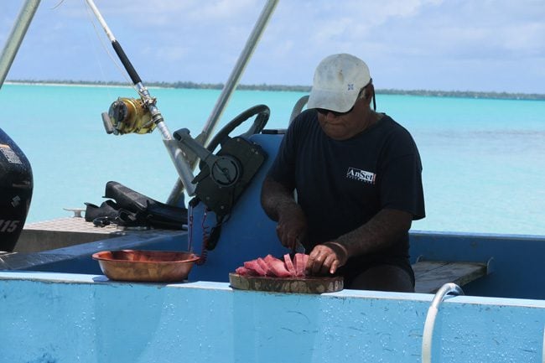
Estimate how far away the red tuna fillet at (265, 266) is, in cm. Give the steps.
Edge pixels: (261, 257), (269, 276)
True size ≈ 6.3 cm
Size in the image = √((269 - 261)² + (276 - 257)²) = 21 px
Focal length ≈ 1580 px
Depth = focal length × true size / size in the image = 1580 × 6.3 / 21 = 474.0 cm
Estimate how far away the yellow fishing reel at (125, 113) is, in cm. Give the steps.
Edge pixels: (101, 117), (152, 117)
True size ≈ 25.7 cm
Size in the image = 152 - 101 = 51 px
Depth = focal length × true size / size in the image = 1580 × 25.7 / 51 = 796.2 cm
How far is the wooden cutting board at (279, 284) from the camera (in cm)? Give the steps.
Edge pixels: (229, 281), (343, 286)
True size ≈ 34.1 cm
Size in the image = √((343 - 229)² + (286 - 281)²) = 114 px
Depth = focal length × true size / size in the image = 1580 × 34.1 / 114 = 472.6 cm
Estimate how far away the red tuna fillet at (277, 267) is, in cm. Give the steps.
Edge pixels: (264, 262), (291, 274)
True size ≈ 8.8 cm
Size in the image = √((291 - 264)² + (274 - 262)²) = 30 px
Depth = focal length × true size / size in the image = 1580 × 8.8 / 30 = 463.5 cm
